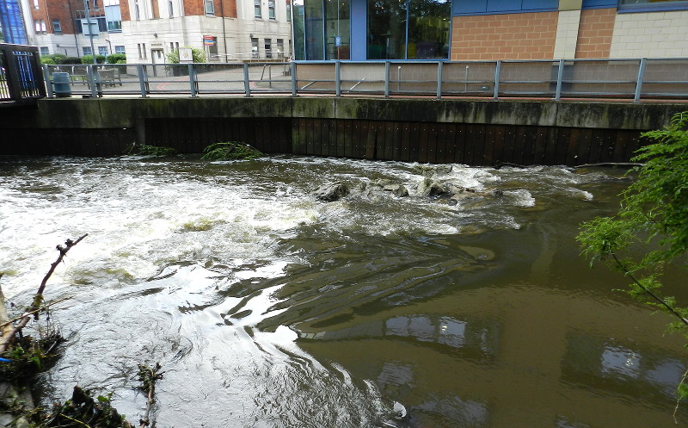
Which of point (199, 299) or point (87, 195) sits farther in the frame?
point (87, 195)

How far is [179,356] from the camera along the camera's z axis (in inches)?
190

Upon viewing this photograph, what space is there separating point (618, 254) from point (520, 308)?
6.36 feet

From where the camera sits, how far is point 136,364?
471 cm

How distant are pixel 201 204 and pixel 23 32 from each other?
2539 inches

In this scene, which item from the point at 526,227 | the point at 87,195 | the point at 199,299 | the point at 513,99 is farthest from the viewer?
the point at 513,99

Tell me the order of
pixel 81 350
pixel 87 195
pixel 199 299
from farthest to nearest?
pixel 87 195 → pixel 199 299 → pixel 81 350

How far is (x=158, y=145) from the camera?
15.6 metres

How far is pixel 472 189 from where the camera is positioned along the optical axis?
10625 millimetres

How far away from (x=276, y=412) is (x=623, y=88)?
38.7 ft

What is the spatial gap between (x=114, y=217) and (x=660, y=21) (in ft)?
48.5

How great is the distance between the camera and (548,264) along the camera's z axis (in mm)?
6785

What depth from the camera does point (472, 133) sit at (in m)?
13.3

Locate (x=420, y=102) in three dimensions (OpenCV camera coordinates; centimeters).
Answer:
(208, -300, 1342)

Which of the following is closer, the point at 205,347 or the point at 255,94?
the point at 205,347

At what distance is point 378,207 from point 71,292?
17.8ft

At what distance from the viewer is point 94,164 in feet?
46.7

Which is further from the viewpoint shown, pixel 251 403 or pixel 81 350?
pixel 81 350

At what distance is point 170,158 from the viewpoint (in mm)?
14969

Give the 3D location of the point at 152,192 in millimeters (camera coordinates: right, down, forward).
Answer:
(-4296, -483, 11141)

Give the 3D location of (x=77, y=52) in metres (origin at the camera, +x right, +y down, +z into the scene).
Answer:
(-33.17, -20.04, 61.84)

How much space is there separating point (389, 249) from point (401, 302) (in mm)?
1693

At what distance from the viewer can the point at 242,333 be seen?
518cm
